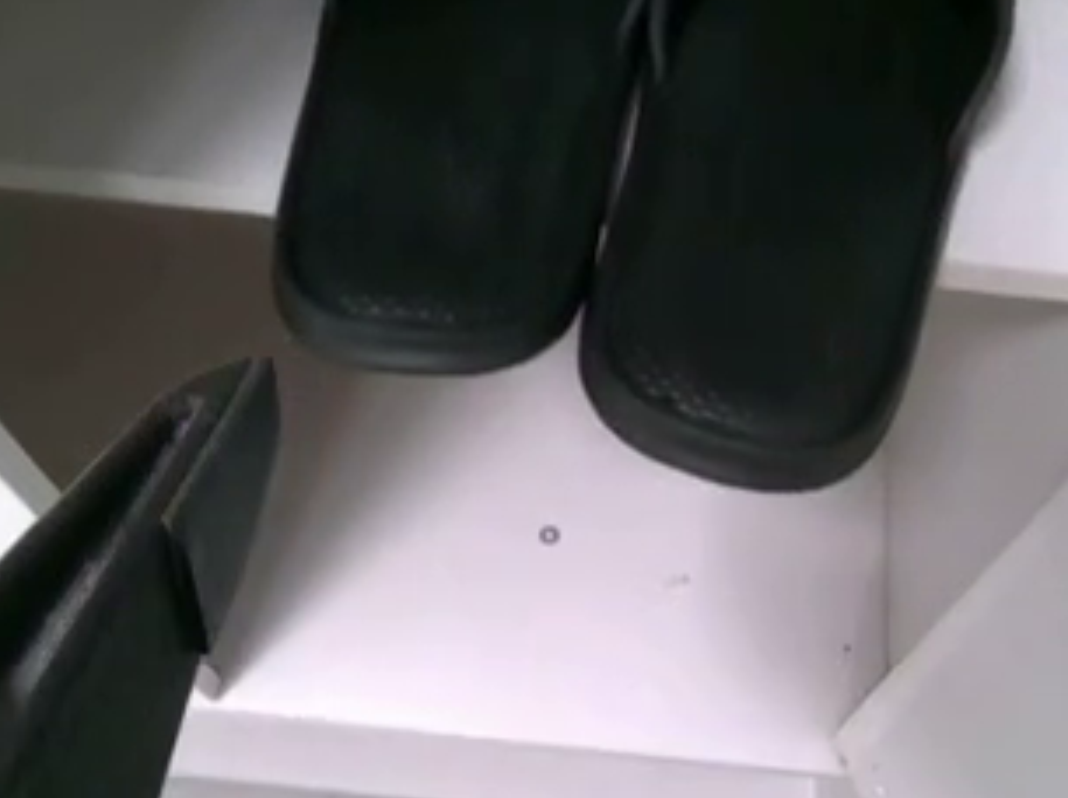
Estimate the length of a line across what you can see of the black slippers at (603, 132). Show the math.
Physical size ≈ 14.4 cm
Endpoints: (307, 104), (956, 167)
Apparent size = √((956 − 307)² + (167 − 104)²) = 652 px
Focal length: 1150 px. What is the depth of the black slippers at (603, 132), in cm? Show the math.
Depth = focal length × physical size / apparent size = 1150 × 14.4 / 652 = 25.4 cm
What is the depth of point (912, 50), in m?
0.26
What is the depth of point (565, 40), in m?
0.25
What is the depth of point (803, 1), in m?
0.26
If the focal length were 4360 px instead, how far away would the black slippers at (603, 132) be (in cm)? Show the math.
Depth = focal length × physical size / apparent size = 4360 × 14.4 / 652 = 96.3 cm
